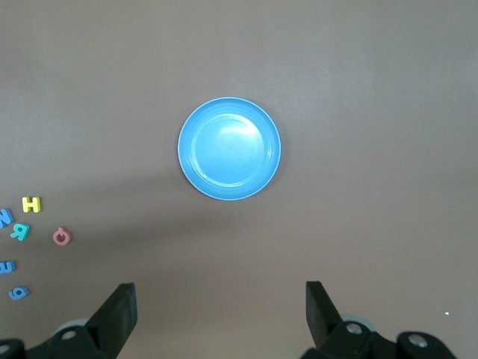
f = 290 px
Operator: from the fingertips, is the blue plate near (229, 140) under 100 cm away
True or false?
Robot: True.
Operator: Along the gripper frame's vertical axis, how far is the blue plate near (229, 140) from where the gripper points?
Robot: 9.1 cm up.
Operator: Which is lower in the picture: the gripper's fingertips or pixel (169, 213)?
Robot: The gripper's fingertips.
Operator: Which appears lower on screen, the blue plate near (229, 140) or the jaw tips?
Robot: The jaw tips.
